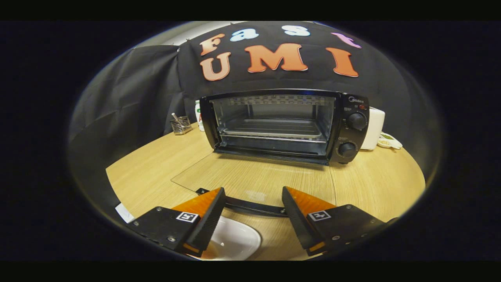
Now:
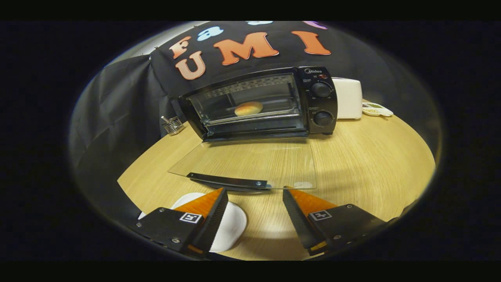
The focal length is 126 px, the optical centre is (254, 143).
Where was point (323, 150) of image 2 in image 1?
[338, 179]
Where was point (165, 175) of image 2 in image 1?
[163, 179]
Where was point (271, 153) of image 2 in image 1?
[287, 177]
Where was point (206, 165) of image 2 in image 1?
[214, 177]
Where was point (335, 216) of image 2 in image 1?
on the gripper
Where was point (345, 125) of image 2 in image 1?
[359, 156]
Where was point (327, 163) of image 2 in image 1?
[342, 193]
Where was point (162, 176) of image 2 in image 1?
[160, 178]
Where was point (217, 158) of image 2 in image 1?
[227, 171]
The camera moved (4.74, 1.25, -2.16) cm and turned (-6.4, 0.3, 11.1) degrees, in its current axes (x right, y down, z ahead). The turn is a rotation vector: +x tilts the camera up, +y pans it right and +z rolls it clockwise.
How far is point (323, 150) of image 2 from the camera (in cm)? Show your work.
Match in image 1: (338, 179)
Lens distortion: too large to triangulate
Depth by eye ≈ 25.7 cm
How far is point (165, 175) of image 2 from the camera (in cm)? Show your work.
Match in image 1: (163, 179)
Lens distortion: too large to triangulate
Depth by eye ≈ 32.8 cm
